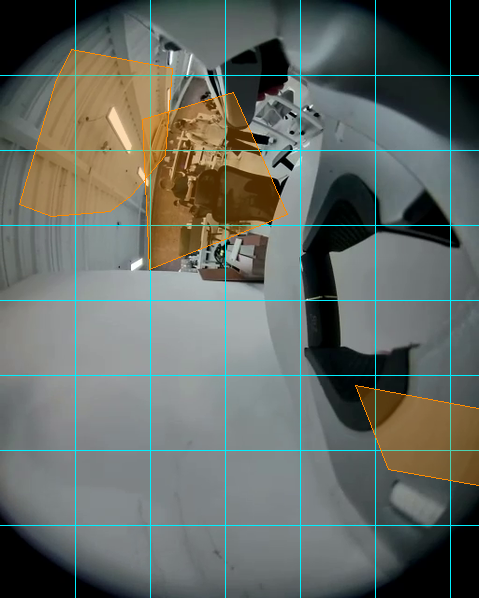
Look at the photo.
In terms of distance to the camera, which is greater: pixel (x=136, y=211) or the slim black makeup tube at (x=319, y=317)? pixel (x=136, y=211)
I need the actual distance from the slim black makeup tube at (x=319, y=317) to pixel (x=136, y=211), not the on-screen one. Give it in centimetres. 545.9
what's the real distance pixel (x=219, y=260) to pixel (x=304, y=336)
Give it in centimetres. 315.4
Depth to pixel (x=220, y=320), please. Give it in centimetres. 59.0
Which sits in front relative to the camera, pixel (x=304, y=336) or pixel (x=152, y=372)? pixel (x=304, y=336)
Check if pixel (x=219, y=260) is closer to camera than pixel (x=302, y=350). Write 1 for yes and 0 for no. 0
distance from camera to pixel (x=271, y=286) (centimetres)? 26.6
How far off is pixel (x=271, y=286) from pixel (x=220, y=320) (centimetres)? 37.1
